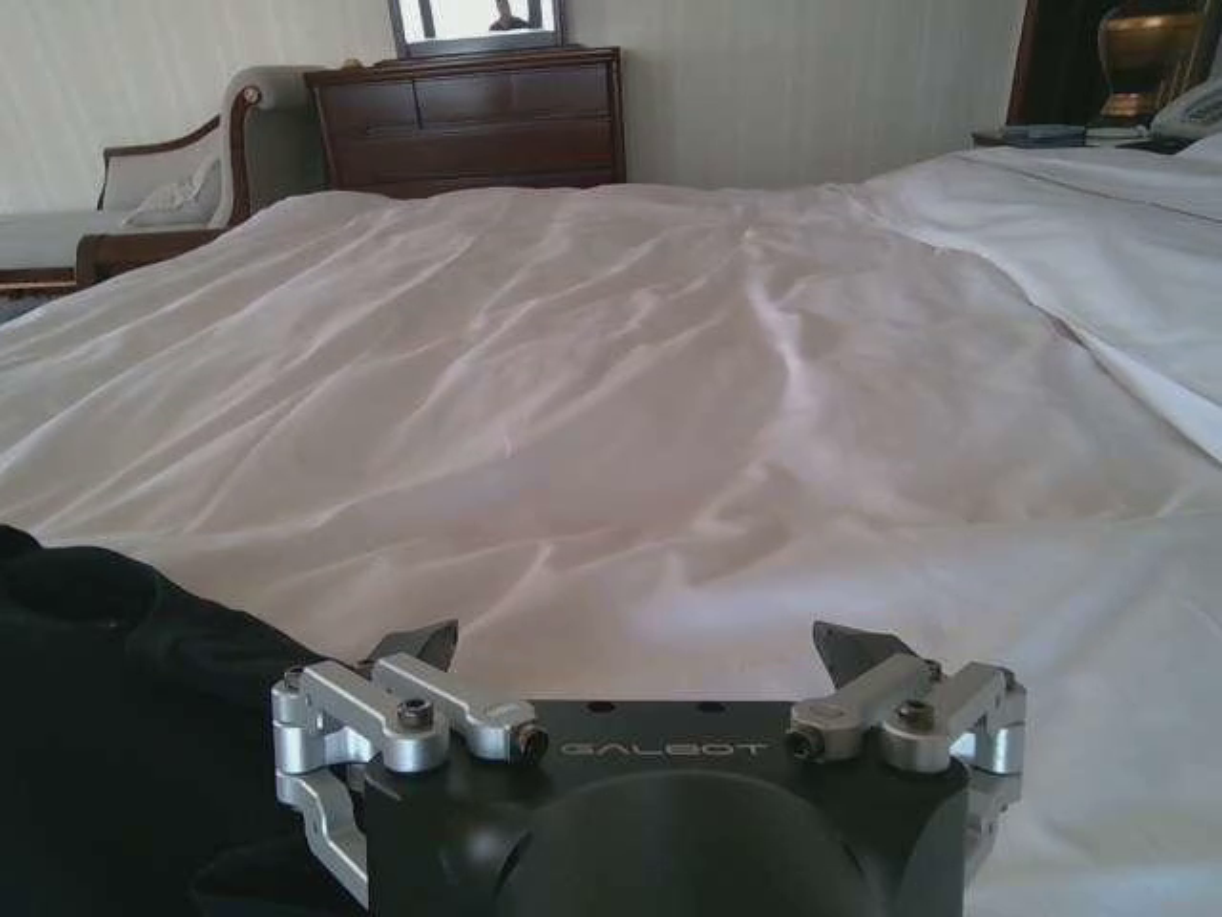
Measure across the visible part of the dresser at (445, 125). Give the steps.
Actual size ≈ 112.6 cm
Edge pixels: (323, 133), (622, 114)
Apparent size = √((622 - 323)² + (133 - 114)²) = 300 px
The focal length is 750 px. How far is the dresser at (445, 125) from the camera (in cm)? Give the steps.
Distance from the camera = focal length × actual size / apparent size = 750 × 112.6 / 300 = 281.5 cm
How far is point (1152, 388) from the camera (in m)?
0.487
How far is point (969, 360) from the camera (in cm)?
55.2
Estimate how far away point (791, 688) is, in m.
0.300
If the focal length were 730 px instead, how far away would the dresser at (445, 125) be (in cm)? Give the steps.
Distance from the camera = focal length × actual size / apparent size = 730 × 112.6 / 300 = 274.0 cm
